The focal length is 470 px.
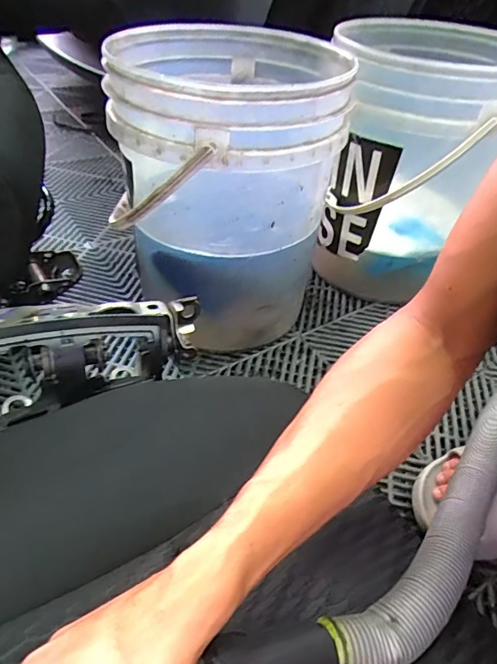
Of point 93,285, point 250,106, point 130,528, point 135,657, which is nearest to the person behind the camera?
point 135,657

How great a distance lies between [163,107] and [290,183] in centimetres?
15.8

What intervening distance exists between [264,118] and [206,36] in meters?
0.27

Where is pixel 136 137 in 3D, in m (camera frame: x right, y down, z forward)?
(-0.122, -0.210, 0.510)

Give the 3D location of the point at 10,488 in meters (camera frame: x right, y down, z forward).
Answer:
(-0.202, 0.132, 0.399)

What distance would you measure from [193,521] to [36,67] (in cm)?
167.0

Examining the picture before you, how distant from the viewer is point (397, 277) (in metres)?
0.77

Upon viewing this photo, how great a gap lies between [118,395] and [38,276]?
0.851 feet

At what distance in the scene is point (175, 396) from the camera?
465mm

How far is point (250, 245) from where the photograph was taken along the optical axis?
0.58 m

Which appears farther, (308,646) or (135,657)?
(308,646)

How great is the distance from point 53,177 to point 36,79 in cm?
74.5

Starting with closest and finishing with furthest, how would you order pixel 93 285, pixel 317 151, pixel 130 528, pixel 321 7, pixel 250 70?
pixel 130 528, pixel 317 151, pixel 250 70, pixel 93 285, pixel 321 7

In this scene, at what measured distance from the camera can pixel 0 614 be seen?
35.6 cm

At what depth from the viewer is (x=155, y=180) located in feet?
1.76

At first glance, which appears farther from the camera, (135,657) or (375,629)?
(375,629)

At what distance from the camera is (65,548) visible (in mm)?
389

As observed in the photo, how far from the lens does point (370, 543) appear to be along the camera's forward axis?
40.8 centimetres

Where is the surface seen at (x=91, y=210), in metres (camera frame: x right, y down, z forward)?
(-0.336, -0.260, 1.004)

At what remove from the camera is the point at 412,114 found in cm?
61.4

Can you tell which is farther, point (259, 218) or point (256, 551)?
point (259, 218)

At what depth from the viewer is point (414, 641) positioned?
0.32 metres

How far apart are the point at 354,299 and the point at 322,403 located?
0.54m
